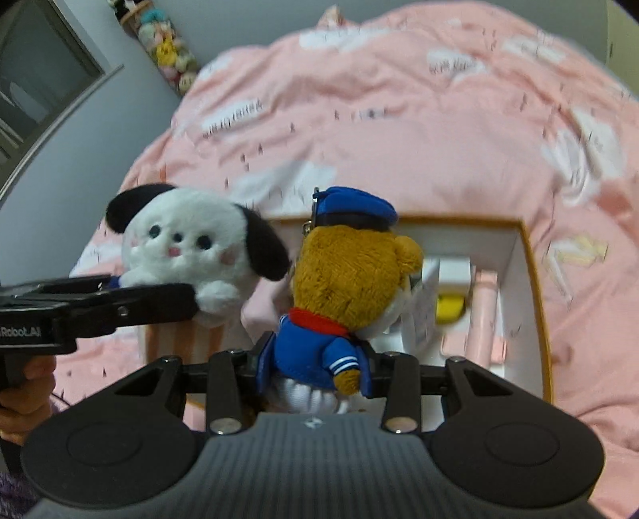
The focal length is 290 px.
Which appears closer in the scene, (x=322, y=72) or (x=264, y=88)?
(x=322, y=72)

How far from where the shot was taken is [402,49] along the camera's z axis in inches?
20.75

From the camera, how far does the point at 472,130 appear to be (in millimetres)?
353

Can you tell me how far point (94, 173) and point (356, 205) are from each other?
6.313ft

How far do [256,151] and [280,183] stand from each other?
0.130m

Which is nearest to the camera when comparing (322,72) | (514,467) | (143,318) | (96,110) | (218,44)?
(514,467)

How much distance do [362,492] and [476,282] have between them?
31.1 centimetres

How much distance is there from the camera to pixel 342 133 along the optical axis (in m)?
0.486

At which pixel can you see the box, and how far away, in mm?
(515,256), 262 mm

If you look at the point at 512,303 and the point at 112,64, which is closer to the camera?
the point at 512,303

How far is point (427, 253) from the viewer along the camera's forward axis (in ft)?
1.029

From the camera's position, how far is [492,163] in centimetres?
30.5

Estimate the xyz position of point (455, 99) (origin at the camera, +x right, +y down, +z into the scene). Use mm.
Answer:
(279, -336, 476)

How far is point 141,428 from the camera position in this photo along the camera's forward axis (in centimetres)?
5.0

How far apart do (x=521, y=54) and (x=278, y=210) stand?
0.744 meters

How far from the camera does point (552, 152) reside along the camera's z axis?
0.296 metres

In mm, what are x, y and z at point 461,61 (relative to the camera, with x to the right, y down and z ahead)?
(325, -459, 486)

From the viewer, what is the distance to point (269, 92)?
0.638 metres

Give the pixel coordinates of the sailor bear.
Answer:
(340, 292)
